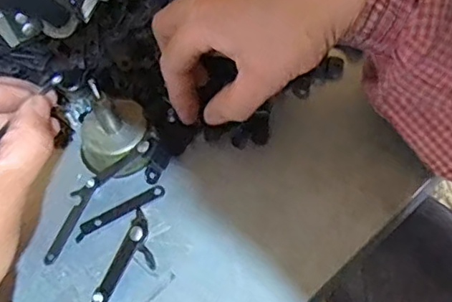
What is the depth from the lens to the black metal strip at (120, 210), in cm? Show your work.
Edge pixels: (76, 237), (164, 188)
Actual span parallel to the image plane ≈ 5.8 cm
Apparent span = √((164 − 76)² + (237 − 188)²) = 101 px
Focal length ≈ 540 px
Depth = focal length × actual span / apparent span = 540 × 5.8 / 101 = 31.0 cm
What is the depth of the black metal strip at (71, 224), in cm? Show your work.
Edge pixels: (95, 176), (44, 263)
Actual span parallel to the image plane ≈ 5.8 cm
Apparent span = √((95 − 44)² + (263 − 176)²) = 101 px
Depth = focal length × actual span / apparent span = 540 × 5.8 / 101 = 31.0 cm
